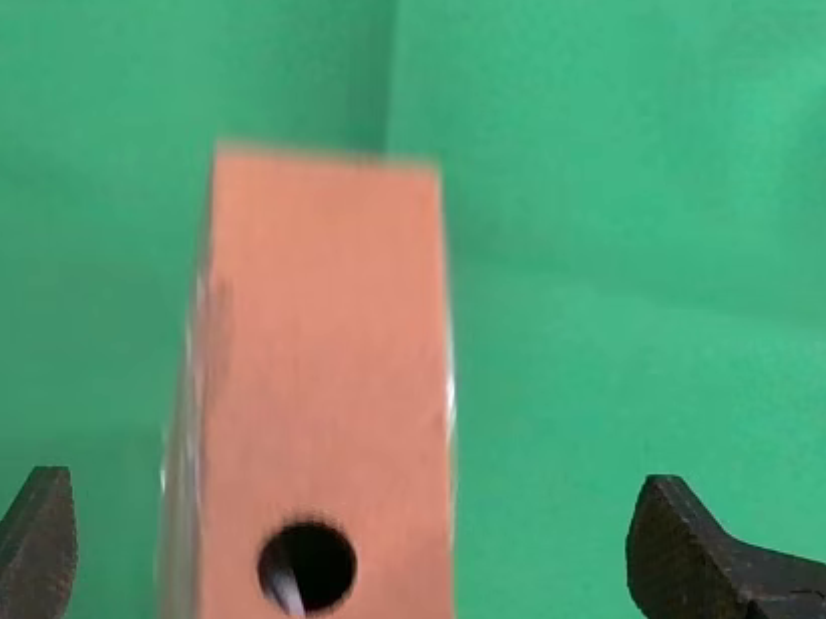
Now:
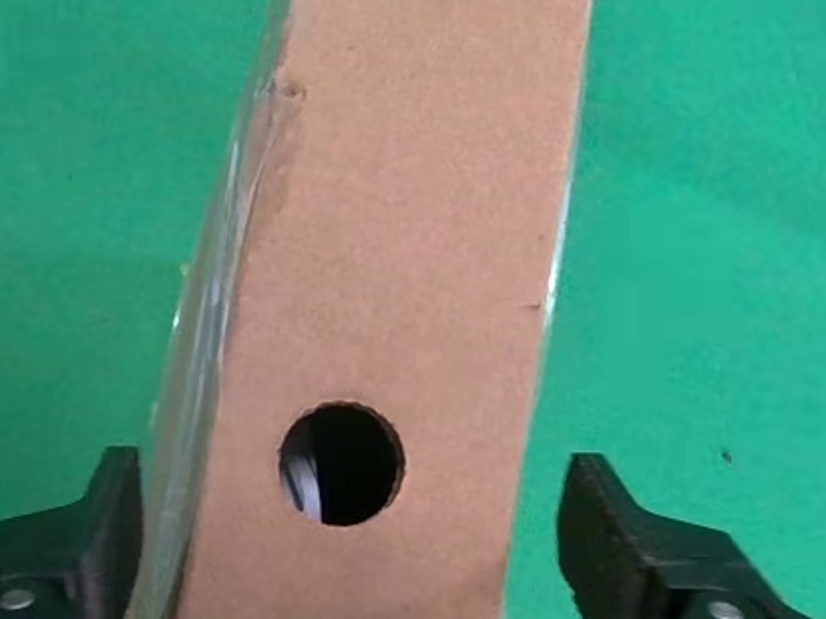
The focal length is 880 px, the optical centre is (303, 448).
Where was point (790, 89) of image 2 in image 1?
[668, 192]
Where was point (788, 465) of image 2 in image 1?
[746, 516]
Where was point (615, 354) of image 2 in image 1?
[566, 443]
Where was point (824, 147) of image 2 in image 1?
[710, 235]
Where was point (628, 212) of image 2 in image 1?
[550, 318]
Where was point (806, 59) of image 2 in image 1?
[676, 166]
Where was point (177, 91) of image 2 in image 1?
[139, 282]
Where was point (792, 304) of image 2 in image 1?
[714, 372]
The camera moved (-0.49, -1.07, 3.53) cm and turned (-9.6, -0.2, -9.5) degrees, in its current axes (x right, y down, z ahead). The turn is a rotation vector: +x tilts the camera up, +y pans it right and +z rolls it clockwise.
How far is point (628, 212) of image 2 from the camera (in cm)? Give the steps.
Same point in image 1: (550, 318)
Lens distortion: small
Corrected for the turn = (550, 318) rotated by (9.6, 0.2, 9.5) degrees = (593, 208)
Parallax in x = 593 - 628 = -35 px
Pixels from centre = 593 - 303 = 290 px
Depth = (focal length * move right - pixels from centre * move ahead) / parallax = (880 * (-0.49) - 290 * 3.53) / (-35) = (-431.2 - 1023.7) / (-35) = -1454.9 / (-35) = 41.6 cm
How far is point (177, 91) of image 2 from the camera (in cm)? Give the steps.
Same point in image 1: (139, 282)
Lens distortion: small
Corrected for the turn = (139, 282) rotated by (9.6, 0.2, 9.5) degrees = (178, 97)
Parallax in y = 97 - 91 = 6 px, too small to triangulate
Depth by eye: about 38.6 cm
